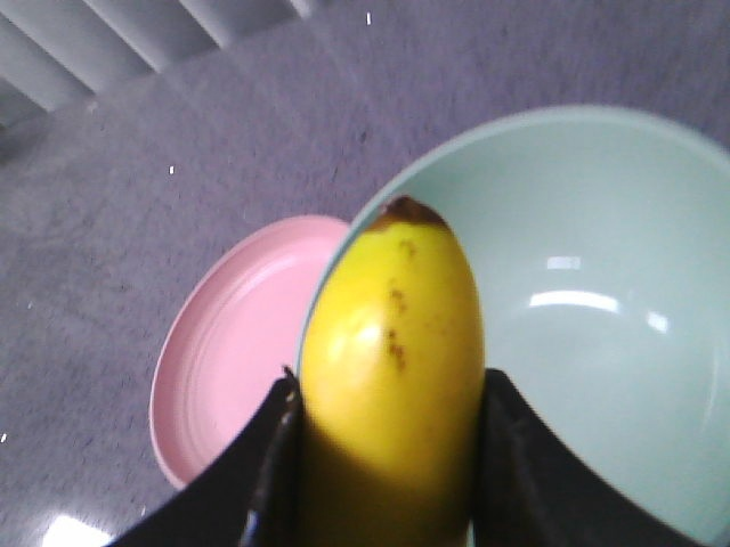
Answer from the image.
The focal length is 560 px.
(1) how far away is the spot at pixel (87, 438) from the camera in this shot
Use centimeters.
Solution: roughly 47.6 cm
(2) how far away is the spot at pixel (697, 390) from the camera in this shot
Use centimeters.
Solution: roughly 23.8 cm
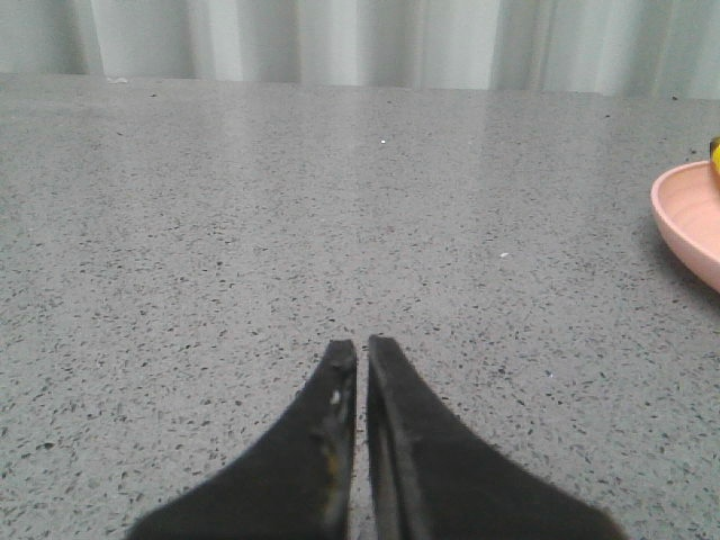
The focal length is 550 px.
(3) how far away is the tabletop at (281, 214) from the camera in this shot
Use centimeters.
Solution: roughly 34.6 cm
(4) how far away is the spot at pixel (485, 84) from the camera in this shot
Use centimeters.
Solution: roughly 67.2 cm
